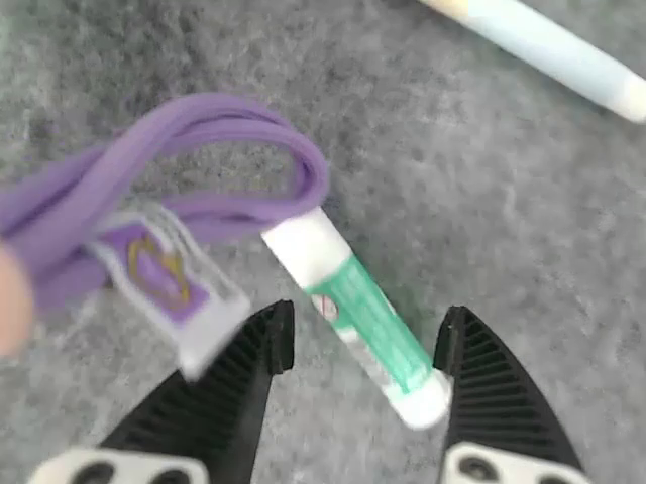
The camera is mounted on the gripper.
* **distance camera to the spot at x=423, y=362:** 14.6 cm
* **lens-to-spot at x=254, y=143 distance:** 14.5 cm
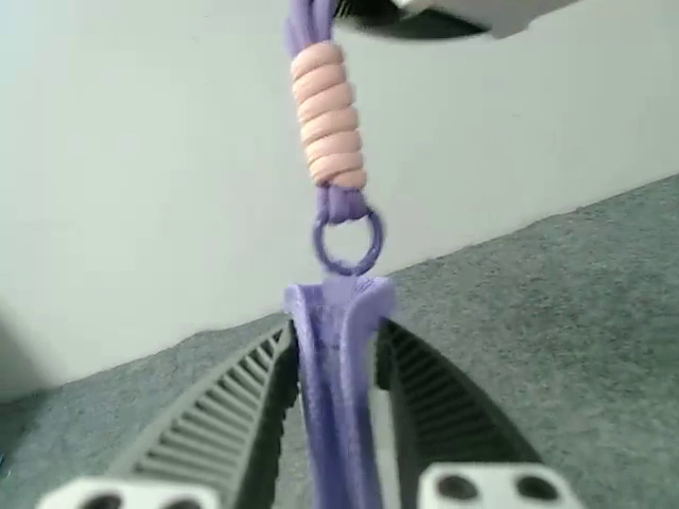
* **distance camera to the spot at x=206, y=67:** 43.0 cm
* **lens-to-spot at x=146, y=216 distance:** 46.9 cm
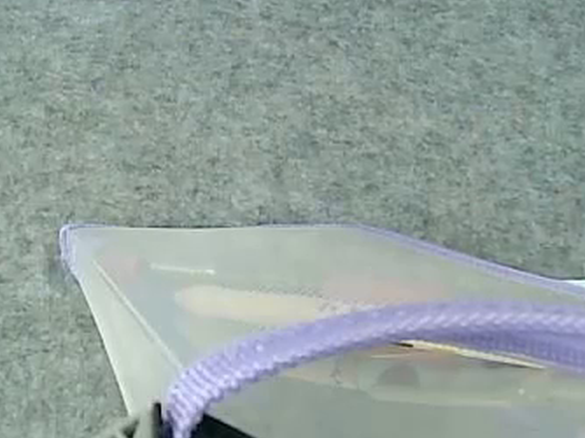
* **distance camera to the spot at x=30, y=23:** 36.4 cm
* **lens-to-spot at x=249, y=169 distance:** 35.0 cm
